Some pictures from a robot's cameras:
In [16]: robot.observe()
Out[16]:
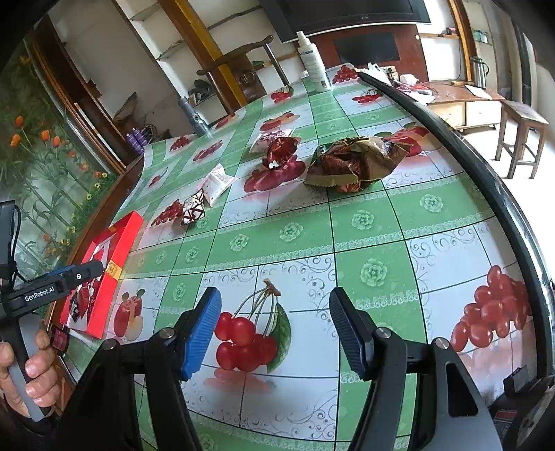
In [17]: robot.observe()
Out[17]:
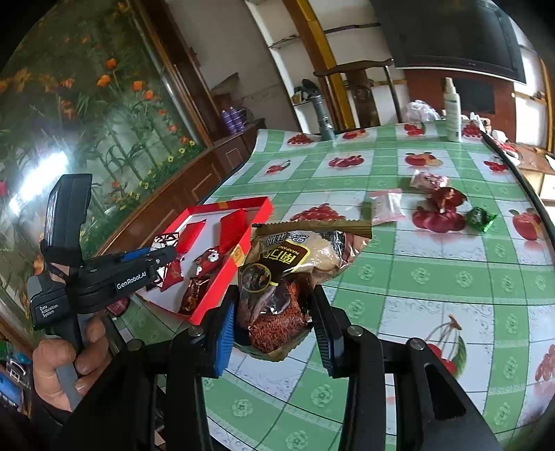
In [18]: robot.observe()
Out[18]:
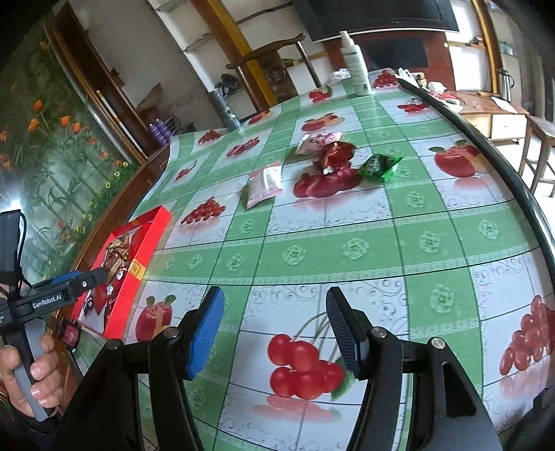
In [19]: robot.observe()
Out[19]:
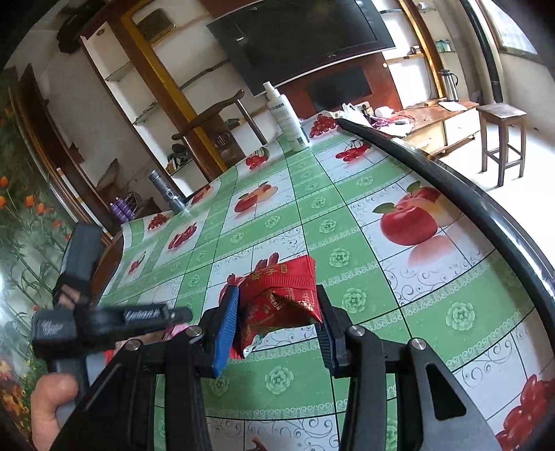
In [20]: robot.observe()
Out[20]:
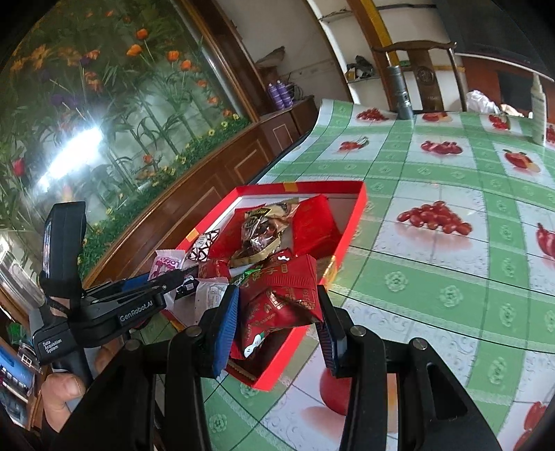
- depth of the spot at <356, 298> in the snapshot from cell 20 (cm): 18.3
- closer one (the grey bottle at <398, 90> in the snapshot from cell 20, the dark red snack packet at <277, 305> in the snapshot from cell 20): dark red snack packet
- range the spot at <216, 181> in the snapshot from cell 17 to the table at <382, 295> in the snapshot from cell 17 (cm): 149.3
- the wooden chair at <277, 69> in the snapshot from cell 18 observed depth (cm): 89.3
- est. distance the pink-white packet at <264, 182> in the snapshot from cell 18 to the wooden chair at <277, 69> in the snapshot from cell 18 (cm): 101.8
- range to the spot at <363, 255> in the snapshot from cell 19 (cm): 17.7
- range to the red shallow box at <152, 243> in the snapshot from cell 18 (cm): 33.0
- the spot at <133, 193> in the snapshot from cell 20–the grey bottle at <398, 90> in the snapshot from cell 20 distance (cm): 113.2
